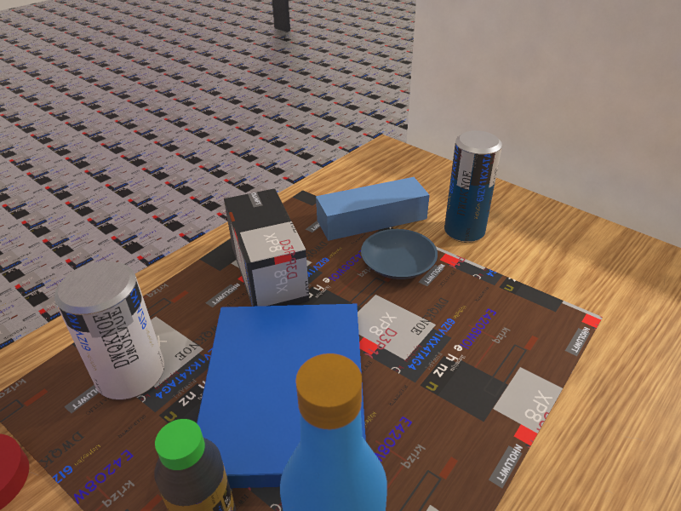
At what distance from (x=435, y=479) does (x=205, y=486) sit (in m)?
0.191

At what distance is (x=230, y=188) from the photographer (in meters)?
2.148

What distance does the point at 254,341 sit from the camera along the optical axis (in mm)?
547

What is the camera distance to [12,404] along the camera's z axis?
0.518 metres

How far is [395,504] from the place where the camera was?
1.436ft

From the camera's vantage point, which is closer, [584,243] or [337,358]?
[337,358]

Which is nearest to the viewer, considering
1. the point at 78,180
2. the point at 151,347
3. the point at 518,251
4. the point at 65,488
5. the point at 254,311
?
the point at 65,488

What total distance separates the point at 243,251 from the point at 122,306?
0.480 ft

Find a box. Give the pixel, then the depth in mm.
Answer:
(267,249), 571 mm

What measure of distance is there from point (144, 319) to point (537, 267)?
450mm

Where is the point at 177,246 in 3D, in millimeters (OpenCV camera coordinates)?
(-555, -30, 1868)

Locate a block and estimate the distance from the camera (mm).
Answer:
(371,208), 697 mm

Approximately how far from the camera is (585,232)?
0.717 meters

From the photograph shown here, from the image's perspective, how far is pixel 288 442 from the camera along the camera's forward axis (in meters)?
0.459

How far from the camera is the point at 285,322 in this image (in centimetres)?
56.6

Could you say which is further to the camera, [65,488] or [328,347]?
[328,347]

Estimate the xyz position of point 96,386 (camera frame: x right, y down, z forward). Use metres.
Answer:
(-0.228, 0.122, 0.514)

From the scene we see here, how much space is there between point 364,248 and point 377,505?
0.395 m

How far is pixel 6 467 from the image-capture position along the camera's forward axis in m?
0.450

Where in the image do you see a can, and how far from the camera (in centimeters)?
[111,329], 46.0 centimeters

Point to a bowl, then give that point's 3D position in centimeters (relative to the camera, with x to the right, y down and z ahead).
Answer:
(399, 253), at (7.3, -0.3, 67.7)
